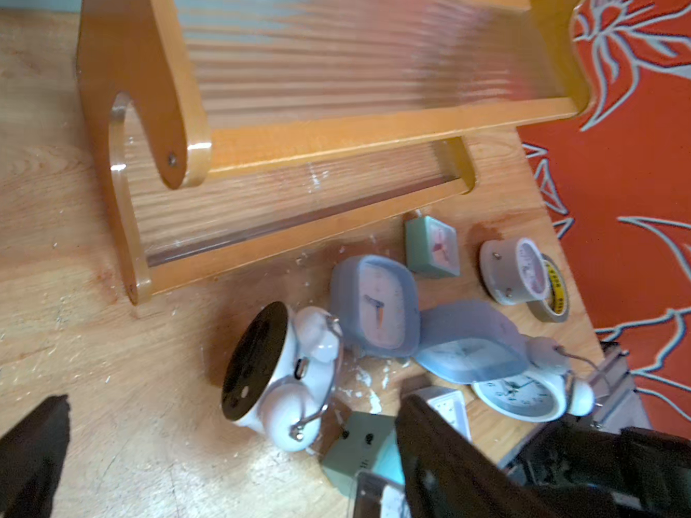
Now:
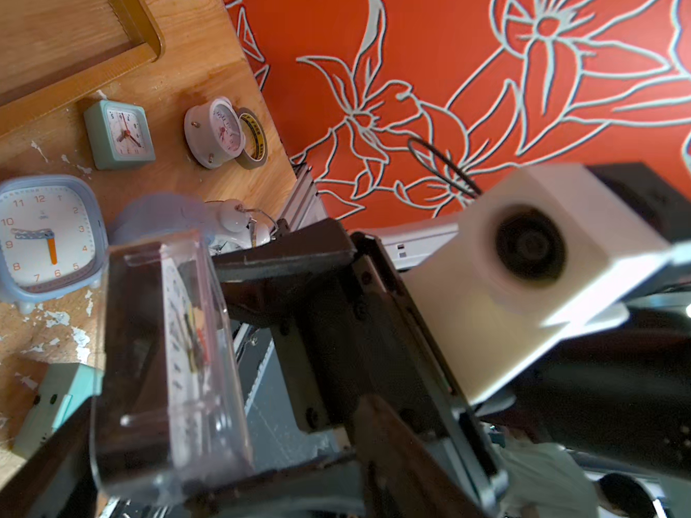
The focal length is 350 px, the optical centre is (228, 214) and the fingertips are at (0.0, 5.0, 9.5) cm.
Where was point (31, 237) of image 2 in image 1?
[368, 301]
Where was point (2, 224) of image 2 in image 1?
[360, 283]
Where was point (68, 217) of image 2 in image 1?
[391, 297]
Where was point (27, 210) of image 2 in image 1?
[370, 280]
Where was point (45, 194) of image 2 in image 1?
[381, 273]
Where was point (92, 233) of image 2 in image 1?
[404, 316]
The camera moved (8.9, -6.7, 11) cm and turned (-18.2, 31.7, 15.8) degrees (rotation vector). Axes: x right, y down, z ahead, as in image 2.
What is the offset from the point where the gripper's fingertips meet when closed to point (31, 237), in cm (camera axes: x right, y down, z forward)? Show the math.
Same point in image 1: (368, 301)
Lens distortion: small
Without the rotation = (368, 301) rotated by (18.2, -31.7, -15.8) degrees = (169, 173)
Shift in x = 169 - 31 = 138 px
Pixels from centre = 169 - 228 = -59 px
Depth = (focal length × move right - pixels from centre × move ahead) / shift = (350 × 8.9 - (-59) × 11) / 138 = (3115 - (-649)) / 138 = 3764 / 138 = 27.3 cm
Right of the camera = (x - centre x) × depth / focal length = (31 - 228) × 27.3 / 350 = -15.4 cm
Down from the camera = (y - centre y) × depth / focal length = (237 - 214) × 27.3 / 350 = 1.8 cm
From the fingertips = (right, down, depth) - fingertips = (-15.4, 1.8, 27.3) - (0.0, 5.0, 9.5) = (-15.4, -3.2, 17.8) cm
Between the fingers? no
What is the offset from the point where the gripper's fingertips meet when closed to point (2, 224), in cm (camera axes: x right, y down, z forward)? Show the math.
Same point in image 1: (360, 283)
Lens distortion: small
Without the rotation = (360, 283) rotated by (18.2, -31.7, -15.8) degrees = (158, 159)
Shift in x = 158 - 2 = 156 px
Pixels from centre = 158 - 228 = -70 px
Depth = (focal length × move right - pixels from centre × move ahead) / shift = (350 × 8.9 - (-70) × 11) / 156 = (3115 - (-770)) / 156 = 3885 / 156 = 24.9 cm
Right of the camera = (x - centre x) × depth / focal length = (2 - 228) × 24.9 / 350 = -16.1 cm
Down from the camera = (y - centre y) × depth / focal length = (224 - 214) × 24.9 / 350 = 0.7 cm
From the fingertips = (right, down, depth) - fingertips = (-16.1, 0.7, 24.9) - (0.0, 5.0, 9.5) = (-16.1, -4.3, 15.4) cm
Between the fingers? no
